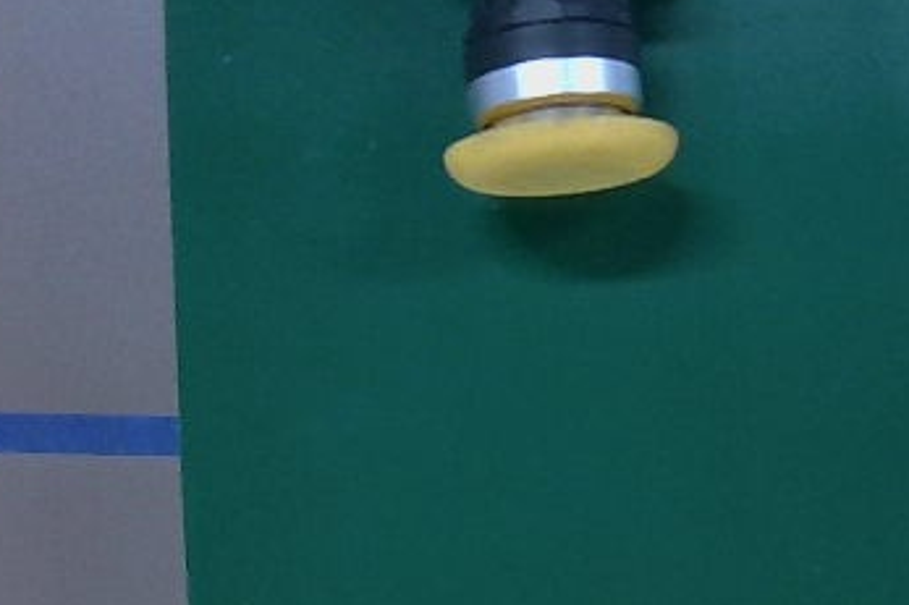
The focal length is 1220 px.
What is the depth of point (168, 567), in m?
0.304
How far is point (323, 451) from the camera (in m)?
0.225
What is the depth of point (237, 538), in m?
0.228
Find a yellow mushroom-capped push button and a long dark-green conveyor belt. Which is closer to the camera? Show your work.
Yellow mushroom-capped push button: at (543, 150), depth ≈ 19.1 cm
Long dark-green conveyor belt: at (590, 496), depth ≈ 22.3 cm
Depths: 19.1 < 22.3
Closer to the camera: yellow mushroom-capped push button
